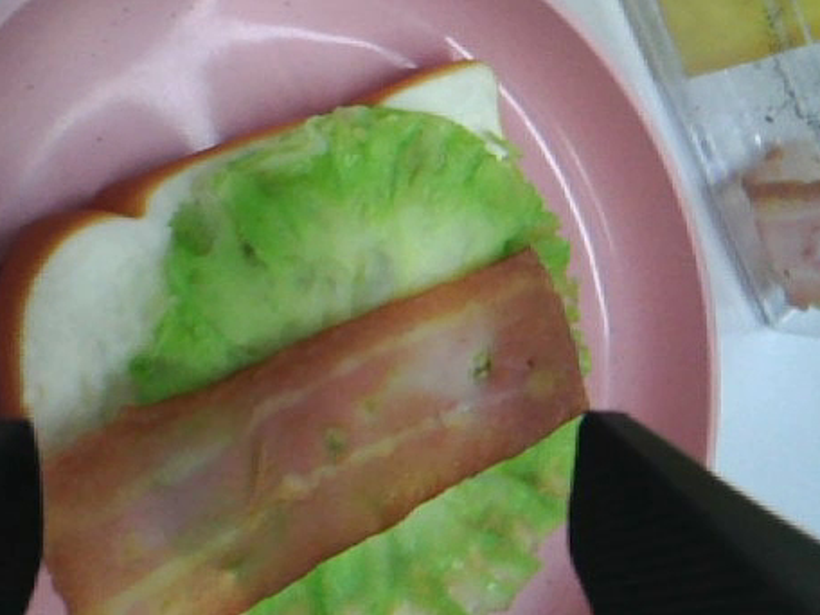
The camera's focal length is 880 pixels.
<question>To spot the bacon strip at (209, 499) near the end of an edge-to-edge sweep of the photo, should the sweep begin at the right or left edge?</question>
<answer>right</answer>
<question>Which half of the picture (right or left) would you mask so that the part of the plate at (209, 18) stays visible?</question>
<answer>right</answer>
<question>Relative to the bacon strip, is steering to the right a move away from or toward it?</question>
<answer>away from</answer>
